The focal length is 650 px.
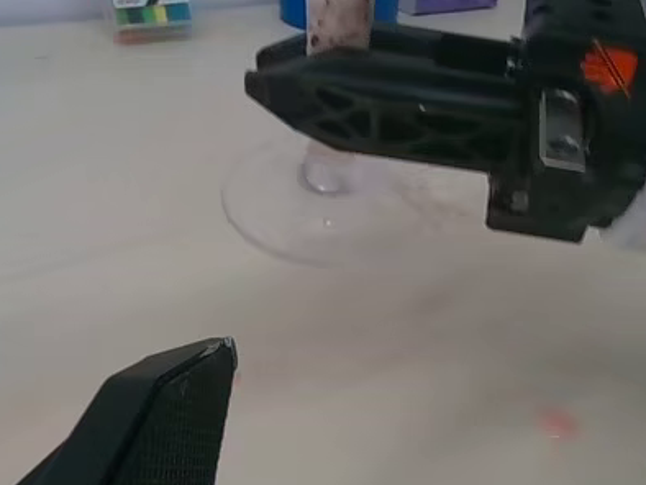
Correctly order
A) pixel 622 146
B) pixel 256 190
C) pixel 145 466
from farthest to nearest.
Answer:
pixel 256 190
pixel 622 146
pixel 145 466

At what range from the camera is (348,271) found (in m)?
0.31

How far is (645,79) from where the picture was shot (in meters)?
0.14

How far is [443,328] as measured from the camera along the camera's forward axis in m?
0.27

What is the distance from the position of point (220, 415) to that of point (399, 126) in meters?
0.10

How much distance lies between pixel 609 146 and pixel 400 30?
7.2cm

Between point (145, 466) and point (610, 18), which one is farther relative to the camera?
point (610, 18)

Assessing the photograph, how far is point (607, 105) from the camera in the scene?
146 millimetres

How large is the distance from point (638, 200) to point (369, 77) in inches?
2.90

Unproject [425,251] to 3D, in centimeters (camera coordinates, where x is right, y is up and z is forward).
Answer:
(5.2, -0.5, 32.3)

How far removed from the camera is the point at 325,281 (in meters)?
0.30

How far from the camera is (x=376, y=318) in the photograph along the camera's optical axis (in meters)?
0.28

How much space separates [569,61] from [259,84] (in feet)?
0.26

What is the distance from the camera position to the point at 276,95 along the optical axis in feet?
0.58

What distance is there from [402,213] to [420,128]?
0.18 m

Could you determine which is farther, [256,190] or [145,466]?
[256,190]

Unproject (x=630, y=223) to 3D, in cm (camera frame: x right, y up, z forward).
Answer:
(7.8, 0.5, 15.8)

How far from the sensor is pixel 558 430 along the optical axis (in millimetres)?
225

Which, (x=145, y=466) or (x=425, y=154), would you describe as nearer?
(x=145, y=466)

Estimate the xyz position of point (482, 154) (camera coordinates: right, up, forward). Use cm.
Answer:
(4.2, 2.3, 16.7)

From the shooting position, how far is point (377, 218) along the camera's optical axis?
1.142 ft

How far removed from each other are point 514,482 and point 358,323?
9.7 centimetres

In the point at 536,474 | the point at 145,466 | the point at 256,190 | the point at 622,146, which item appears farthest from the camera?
the point at 256,190
